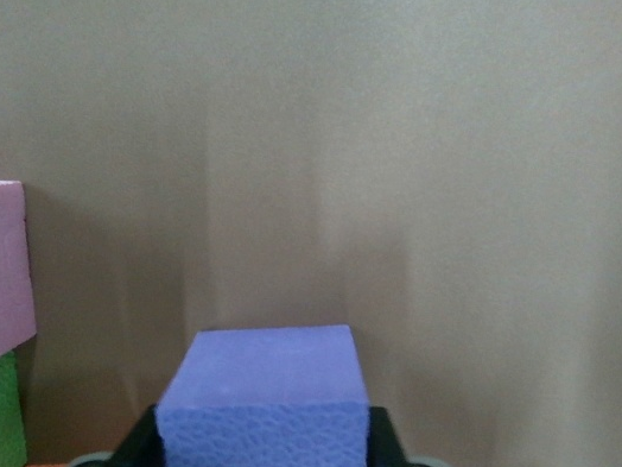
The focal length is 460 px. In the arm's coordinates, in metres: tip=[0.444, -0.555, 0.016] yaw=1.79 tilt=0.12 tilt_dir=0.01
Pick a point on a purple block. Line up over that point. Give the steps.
Purple block: pixel (264, 448)
Spot straight below the gripper: (267, 442)
Offset right in the picture ≈ 0.003 m
Offset up in the picture ≈ 0.021 m
Picture right, in the arm's axes = (cos(yaw), sin(yaw)) = (cos(1.79), sin(1.79)) = (-0.217, 0.976)
Picture up, in the arm's axes = (-sin(yaw), cos(yaw)) = (-0.976, -0.217)
Move = offset right * picture right + offset up * picture up = 0.003 * (-0.217, 0.976) + 0.021 * (-0.976, -0.217) = (-0.021, -0.002) m
New position = tip + move = (0.444, -0.555) + (-0.021, -0.002) = (0.423, -0.557) m
Distance to move = sqrt((-0.021)^2 + (-0.002)^2) = 0.021 m
Lined up to begin with (within 0.02 m)? 0.021 >= 0.02, so no
